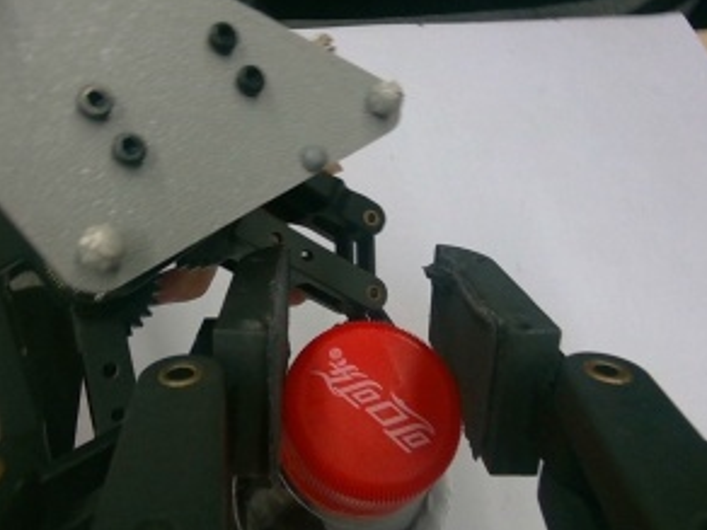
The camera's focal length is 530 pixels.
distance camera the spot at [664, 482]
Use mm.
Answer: 66mm.
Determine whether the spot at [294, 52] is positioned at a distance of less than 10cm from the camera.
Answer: Yes.
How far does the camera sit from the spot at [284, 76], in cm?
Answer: 7cm.
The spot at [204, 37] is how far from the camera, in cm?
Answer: 6cm.
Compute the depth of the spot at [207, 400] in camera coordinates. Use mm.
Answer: 74mm.
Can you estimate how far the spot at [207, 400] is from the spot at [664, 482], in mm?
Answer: 59mm.
